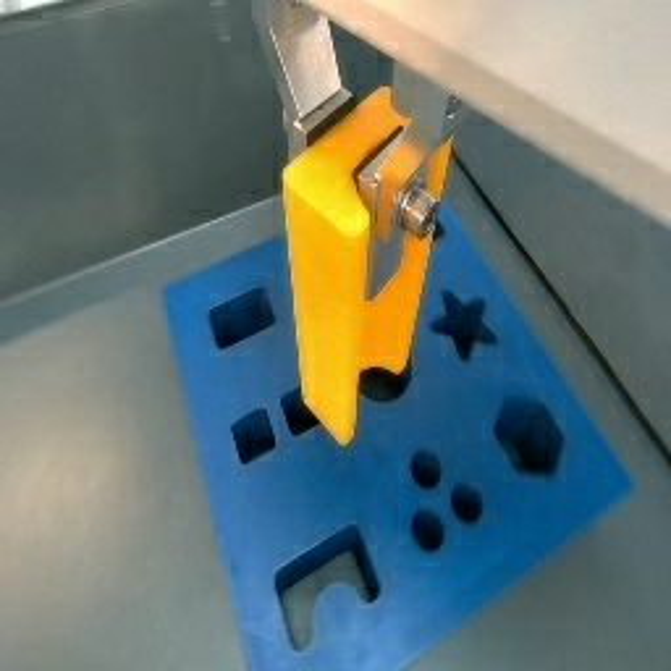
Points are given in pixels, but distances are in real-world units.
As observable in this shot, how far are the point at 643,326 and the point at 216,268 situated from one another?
322 mm

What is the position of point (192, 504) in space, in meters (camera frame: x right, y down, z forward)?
(-0.093, 0.088, 0.281)

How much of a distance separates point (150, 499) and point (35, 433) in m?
0.10

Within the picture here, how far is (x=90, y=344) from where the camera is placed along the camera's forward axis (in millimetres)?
335

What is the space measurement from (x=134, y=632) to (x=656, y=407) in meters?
0.38

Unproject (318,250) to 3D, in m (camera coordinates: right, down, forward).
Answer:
(-0.003, -0.019, 0.123)

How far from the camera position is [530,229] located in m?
0.37

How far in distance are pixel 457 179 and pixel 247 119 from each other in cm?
21.6

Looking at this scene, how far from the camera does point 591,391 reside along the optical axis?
0.32 metres

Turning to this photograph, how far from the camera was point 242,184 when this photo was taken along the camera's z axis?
1.284ft

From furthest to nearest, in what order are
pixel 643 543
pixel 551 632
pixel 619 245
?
pixel 619 245
pixel 643 543
pixel 551 632

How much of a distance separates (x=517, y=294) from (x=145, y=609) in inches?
13.33

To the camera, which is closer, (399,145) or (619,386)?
(399,145)

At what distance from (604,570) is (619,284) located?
0.16 metres

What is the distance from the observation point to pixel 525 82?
0.213ft

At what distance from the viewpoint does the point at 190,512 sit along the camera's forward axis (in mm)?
278

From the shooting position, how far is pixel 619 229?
310 millimetres

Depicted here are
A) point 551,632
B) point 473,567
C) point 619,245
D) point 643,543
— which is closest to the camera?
point 473,567

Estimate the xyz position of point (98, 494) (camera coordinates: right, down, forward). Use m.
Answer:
(-0.160, 0.083, 0.283)

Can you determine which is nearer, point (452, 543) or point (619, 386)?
point (452, 543)

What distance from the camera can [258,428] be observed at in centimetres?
26.8

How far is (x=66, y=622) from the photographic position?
24.9 centimetres

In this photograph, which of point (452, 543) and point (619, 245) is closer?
point (452, 543)
